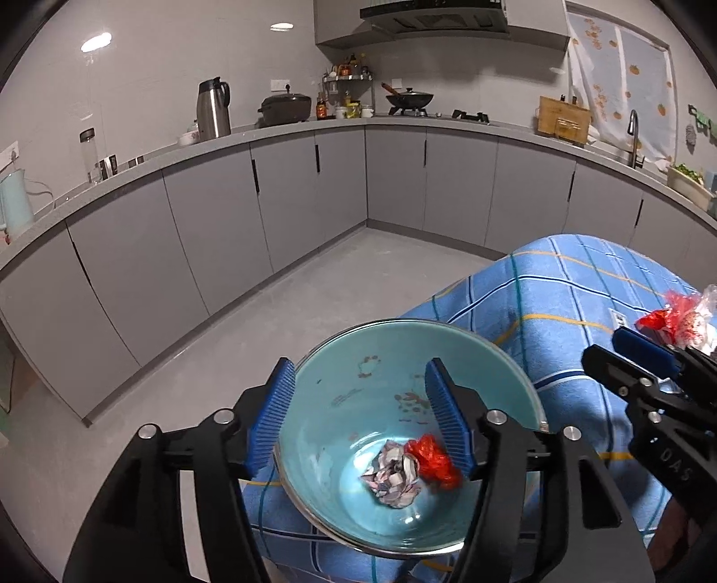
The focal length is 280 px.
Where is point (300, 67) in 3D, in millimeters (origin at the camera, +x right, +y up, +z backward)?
(-431, 1676, -1492)

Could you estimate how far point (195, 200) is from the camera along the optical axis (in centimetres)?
85.6

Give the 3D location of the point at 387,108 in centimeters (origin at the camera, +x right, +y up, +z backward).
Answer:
(22.8, 149.5, -185.1)

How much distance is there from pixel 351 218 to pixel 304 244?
0.428 metres

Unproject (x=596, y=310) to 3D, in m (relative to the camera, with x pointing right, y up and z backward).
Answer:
(0.292, -0.019, -0.247)

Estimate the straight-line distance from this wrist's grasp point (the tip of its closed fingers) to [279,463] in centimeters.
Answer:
10.6

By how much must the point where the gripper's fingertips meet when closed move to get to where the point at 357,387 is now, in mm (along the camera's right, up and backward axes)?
(-1, -73, -178)

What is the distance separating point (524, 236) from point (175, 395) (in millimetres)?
1831

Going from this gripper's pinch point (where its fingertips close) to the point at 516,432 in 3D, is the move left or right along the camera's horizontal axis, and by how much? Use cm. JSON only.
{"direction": "right", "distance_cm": 4.6}

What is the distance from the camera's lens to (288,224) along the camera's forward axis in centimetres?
131.6

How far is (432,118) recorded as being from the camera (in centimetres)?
129.4

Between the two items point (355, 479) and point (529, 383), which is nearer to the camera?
point (529, 383)

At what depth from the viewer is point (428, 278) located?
1.420 m

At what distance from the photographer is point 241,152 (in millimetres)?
940

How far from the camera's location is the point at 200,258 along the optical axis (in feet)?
3.161

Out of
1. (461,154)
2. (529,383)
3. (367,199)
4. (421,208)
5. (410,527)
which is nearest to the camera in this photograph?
(529,383)

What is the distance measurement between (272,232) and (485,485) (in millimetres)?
1320

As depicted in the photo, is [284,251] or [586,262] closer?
[586,262]

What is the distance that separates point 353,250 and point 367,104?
1339mm

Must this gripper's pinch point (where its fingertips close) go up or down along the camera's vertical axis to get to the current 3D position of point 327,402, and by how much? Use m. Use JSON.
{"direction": "down", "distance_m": 0.081}

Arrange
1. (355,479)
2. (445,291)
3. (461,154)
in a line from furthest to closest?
(461,154)
(445,291)
(355,479)

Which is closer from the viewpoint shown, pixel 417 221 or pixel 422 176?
pixel 422 176

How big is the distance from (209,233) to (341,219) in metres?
0.873

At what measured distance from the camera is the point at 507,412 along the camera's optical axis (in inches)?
8.50

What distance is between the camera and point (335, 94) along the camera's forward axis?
177.9 centimetres

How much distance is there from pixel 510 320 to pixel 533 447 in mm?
250

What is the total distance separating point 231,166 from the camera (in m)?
0.930
